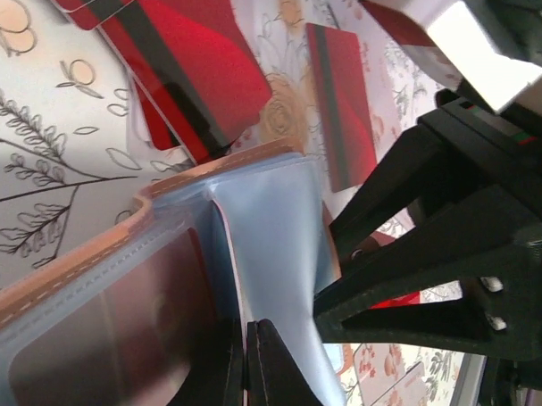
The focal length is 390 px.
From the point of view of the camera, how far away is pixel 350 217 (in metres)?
0.147

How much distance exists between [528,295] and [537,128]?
0.166ft

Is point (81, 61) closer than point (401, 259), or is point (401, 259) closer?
point (81, 61)

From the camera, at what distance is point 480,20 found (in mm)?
86

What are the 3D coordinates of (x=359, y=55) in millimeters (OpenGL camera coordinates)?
(52, 88, -234)

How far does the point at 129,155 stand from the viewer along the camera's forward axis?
110 millimetres

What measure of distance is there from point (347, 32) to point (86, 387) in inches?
8.46

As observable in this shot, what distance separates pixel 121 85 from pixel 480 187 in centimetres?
11.5

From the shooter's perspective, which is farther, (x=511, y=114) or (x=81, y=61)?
(x=511, y=114)

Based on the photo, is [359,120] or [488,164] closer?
[488,164]

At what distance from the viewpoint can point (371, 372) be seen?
0.706 ft

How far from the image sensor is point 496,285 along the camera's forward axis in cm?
11.7

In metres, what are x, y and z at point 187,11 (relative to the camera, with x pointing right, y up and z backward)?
(-0.028, 0.065, -0.127)

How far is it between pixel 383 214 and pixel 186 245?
0.078 m

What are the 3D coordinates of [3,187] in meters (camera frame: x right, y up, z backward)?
(-0.062, 0.004, -0.083)

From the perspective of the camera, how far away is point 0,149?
0.274 ft

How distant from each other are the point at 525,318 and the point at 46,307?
130mm

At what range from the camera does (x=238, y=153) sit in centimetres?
13.3

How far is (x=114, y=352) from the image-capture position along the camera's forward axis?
8.7 centimetres

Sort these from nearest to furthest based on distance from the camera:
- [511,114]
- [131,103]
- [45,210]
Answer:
[45,210]
[131,103]
[511,114]

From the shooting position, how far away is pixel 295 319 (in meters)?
0.134

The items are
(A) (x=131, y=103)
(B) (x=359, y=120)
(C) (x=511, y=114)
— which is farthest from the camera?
(B) (x=359, y=120)

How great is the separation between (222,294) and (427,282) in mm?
60
